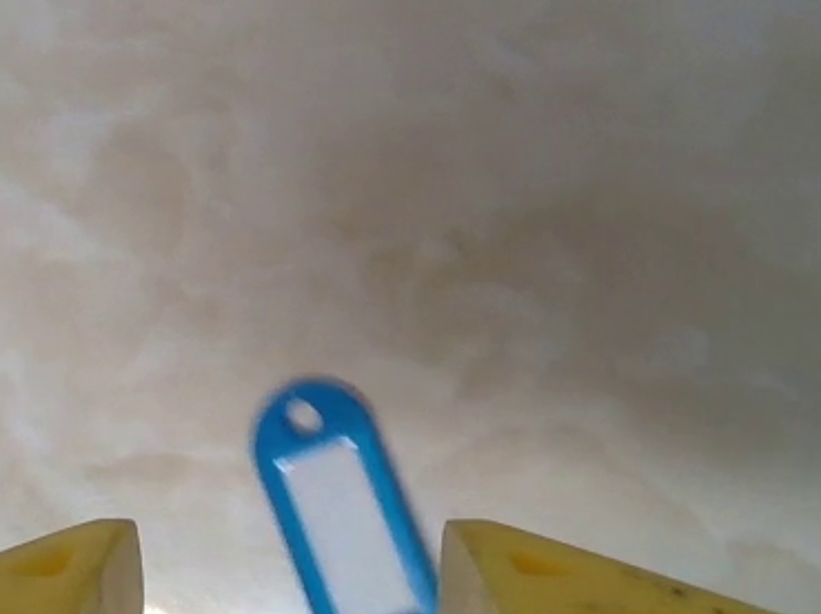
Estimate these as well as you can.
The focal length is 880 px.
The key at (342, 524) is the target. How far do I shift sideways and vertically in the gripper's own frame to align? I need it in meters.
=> right: 0.009, down: 0.037
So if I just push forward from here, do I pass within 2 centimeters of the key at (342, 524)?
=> no
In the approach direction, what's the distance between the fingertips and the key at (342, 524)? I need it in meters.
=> 0.043
